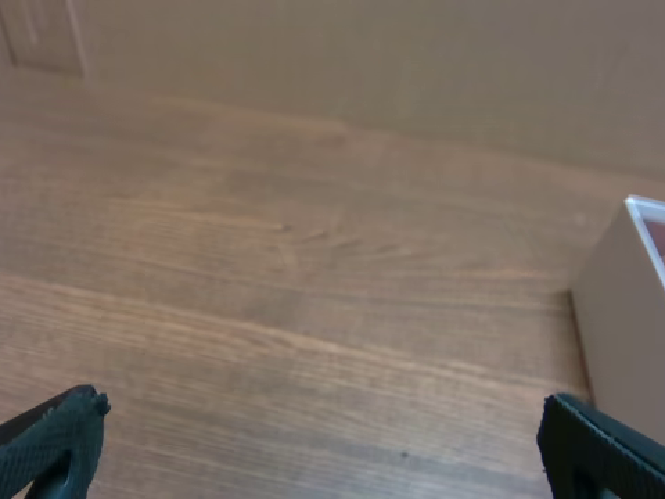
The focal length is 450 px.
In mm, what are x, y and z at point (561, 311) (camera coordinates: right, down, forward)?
(184, 49, 362)

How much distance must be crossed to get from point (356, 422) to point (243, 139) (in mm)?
373

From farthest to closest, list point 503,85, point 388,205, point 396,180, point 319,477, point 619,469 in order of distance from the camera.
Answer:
point 503,85 > point 396,180 > point 388,205 > point 319,477 > point 619,469

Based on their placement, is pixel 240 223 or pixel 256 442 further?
pixel 240 223

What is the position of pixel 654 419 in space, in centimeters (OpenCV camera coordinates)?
(16.5, 8.7, 23.0)

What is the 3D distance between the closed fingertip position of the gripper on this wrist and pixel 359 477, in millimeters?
169

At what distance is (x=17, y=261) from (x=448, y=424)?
32.5cm

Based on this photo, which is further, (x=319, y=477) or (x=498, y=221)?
(x=498, y=221)

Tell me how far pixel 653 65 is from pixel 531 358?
16.11 inches

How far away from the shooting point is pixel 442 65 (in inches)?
21.26

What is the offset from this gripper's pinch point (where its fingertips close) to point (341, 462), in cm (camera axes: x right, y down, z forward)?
(0.7, 8.1, 14.8)

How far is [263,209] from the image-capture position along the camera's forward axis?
16.59 inches

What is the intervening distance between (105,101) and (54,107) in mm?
59

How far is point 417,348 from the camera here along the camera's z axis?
0.31 meters

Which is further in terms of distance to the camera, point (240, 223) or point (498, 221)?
point (498, 221)

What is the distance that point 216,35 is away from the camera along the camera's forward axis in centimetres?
55.2

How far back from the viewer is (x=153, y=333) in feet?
0.96

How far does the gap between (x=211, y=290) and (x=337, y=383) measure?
0.387 feet

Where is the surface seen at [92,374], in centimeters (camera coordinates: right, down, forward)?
(-14.4, 7.5, 26.5)

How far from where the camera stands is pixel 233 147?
51.2 centimetres

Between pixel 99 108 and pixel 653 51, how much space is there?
0.65 metres

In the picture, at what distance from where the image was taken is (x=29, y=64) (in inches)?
23.90

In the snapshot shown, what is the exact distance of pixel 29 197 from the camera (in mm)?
392

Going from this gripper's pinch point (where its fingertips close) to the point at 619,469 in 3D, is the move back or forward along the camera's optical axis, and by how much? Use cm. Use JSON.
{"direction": "back", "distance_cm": 2.3}

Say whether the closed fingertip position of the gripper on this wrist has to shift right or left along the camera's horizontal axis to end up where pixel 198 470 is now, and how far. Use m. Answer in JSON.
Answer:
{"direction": "left", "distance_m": 0.067}

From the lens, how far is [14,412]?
0.24m

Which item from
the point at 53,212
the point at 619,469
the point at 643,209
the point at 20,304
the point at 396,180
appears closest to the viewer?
the point at 619,469
